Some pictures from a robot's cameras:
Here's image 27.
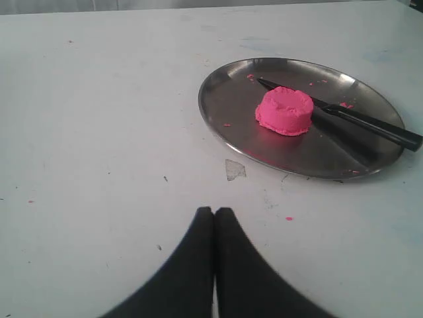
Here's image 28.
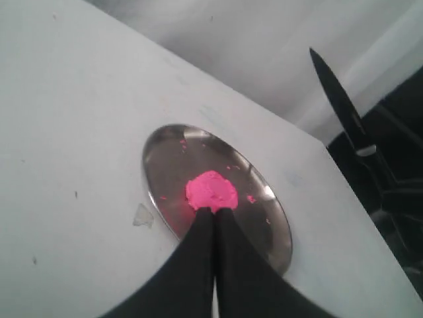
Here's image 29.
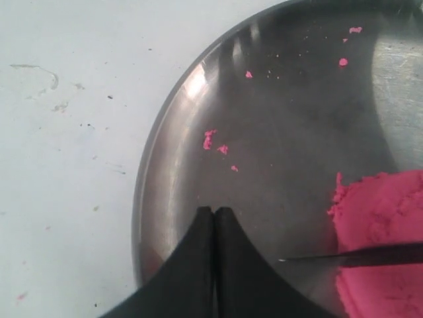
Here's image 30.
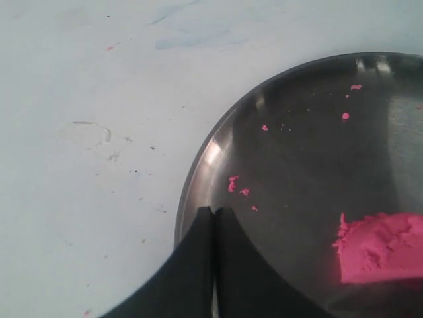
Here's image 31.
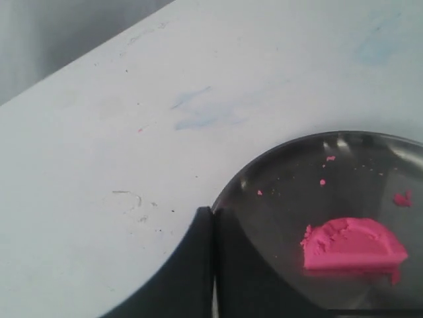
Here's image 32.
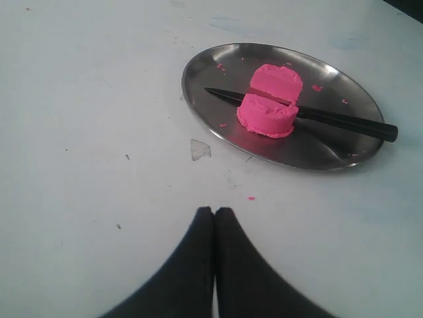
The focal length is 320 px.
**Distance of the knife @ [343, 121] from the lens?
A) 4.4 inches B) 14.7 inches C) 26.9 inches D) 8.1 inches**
B) 14.7 inches

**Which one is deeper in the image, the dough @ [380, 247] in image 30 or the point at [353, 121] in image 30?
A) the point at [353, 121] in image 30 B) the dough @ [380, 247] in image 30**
A) the point at [353, 121] in image 30

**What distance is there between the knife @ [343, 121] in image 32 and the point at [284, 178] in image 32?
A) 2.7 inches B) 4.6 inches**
B) 4.6 inches

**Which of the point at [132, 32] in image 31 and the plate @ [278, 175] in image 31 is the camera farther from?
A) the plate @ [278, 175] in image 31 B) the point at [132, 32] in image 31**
B) the point at [132, 32] in image 31

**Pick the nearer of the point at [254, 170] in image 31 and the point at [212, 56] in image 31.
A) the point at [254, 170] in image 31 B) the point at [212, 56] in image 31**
A) the point at [254, 170] in image 31

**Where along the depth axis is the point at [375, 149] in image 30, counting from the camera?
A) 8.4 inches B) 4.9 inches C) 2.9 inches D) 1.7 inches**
A) 8.4 inches

